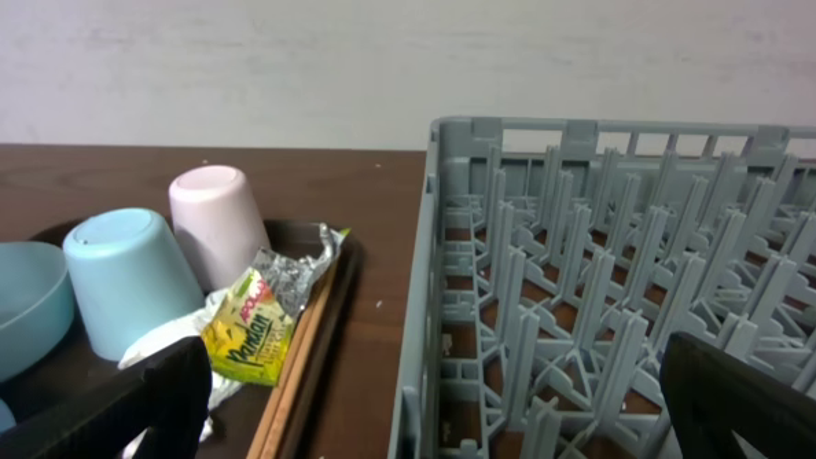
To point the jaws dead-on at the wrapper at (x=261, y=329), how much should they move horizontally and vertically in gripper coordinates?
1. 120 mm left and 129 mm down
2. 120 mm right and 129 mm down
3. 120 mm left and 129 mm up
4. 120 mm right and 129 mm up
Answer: 1. 120 mm left and 129 mm down
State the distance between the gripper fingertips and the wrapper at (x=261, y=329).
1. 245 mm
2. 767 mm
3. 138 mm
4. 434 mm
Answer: 1. 245 mm
